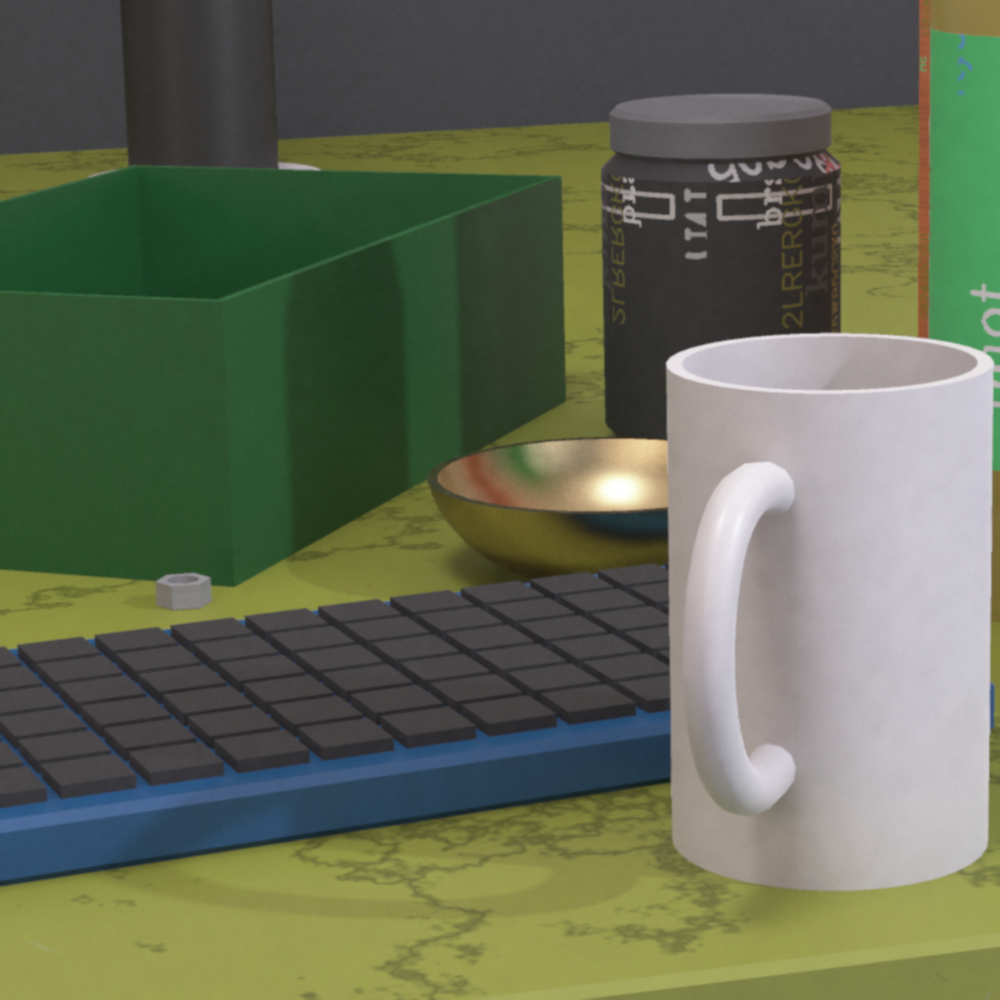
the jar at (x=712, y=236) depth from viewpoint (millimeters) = 1006
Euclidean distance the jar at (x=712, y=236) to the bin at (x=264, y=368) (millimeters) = 181
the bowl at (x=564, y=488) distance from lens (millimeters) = 924
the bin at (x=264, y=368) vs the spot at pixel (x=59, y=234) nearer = bin at (x=264, y=368)
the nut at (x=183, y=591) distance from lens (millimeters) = 858
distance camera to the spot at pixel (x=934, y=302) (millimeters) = 832
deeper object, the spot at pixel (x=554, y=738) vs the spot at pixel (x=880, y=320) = spot at pixel (x=880, y=320)
